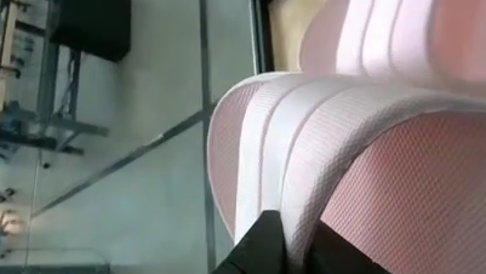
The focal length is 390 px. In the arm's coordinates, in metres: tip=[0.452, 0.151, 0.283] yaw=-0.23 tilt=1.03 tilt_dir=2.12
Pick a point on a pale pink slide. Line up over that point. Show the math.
Pale pink slide: at (480, 192)
Going straight down, the gripper lands at: (382, 242)
Gap right in the image ≈ 0.031 m
Gap up in the image ≈ 0.013 m
Image right, in the arm's axes = (cos(yaw), sin(yaw)) = (cos(-0.23), sin(-0.23)) = (0.974, -0.228)
Image up, in the arm's axes = (-sin(yaw), cos(yaw)) = (0.228, 0.974)
Move = gap right × image right + gap up × image up = 0.031 × (0.974, -0.228) + 0.013 × (0.228, 0.974) = (0.033, 0.006) m
New position = tip + move = (0.452, 0.151) + (0.033, 0.006) = (0.485, 0.157) m
Length of the move = √(0.033² + 0.006²) = 0.034 m
Already lined up (within 0.02 m)? 0.034 ≥ 0.02, so no
